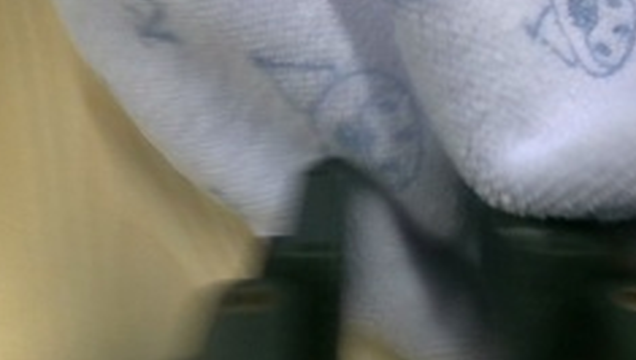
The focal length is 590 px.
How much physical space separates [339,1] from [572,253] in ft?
0.165

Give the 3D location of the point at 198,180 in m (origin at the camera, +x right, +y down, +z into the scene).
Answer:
(-0.021, 0.000, 0.109)

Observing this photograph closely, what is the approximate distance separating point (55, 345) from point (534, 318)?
0.097m

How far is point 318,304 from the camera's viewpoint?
7.4 centimetres

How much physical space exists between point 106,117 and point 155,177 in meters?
0.025

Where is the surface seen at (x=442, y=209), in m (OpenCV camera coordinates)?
(0.020, 0.005, 0.092)

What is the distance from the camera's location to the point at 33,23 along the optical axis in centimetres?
17.6

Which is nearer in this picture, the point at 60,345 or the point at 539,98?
the point at 539,98

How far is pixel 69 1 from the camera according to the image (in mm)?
110

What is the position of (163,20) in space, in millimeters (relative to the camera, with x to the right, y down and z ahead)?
(-25, -26, 98)

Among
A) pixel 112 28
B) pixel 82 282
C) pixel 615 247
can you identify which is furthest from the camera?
pixel 82 282

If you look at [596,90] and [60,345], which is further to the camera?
[60,345]

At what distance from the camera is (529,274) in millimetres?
74

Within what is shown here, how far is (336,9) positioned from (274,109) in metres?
0.019

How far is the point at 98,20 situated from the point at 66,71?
0.064 metres

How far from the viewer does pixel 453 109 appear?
8.2 cm

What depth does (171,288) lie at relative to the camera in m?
0.127

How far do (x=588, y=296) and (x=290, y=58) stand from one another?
5.5 centimetres

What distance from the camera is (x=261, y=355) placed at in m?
0.060

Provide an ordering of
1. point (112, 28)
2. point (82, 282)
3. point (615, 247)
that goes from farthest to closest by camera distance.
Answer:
1. point (82, 282)
2. point (112, 28)
3. point (615, 247)

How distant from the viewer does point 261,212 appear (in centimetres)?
10.2

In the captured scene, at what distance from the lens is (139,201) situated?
139 millimetres

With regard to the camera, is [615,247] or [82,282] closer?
[615,247]
